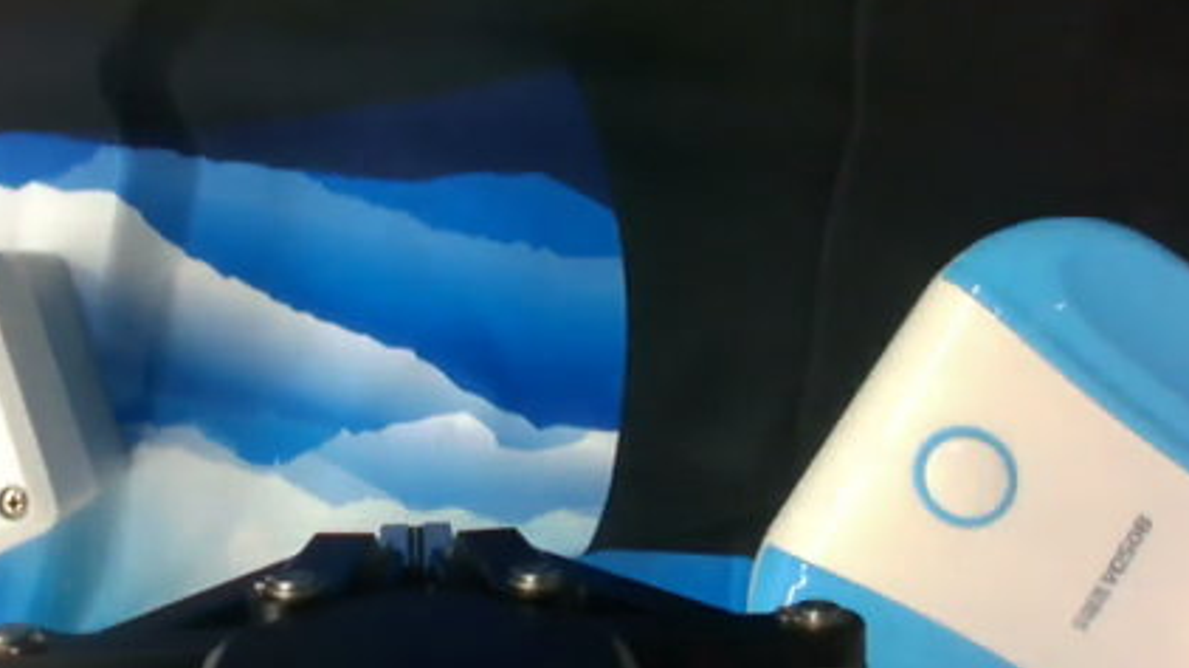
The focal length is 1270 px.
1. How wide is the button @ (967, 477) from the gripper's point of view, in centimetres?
2.5 cm.
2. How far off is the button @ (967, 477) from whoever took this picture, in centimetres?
34.2 cm.
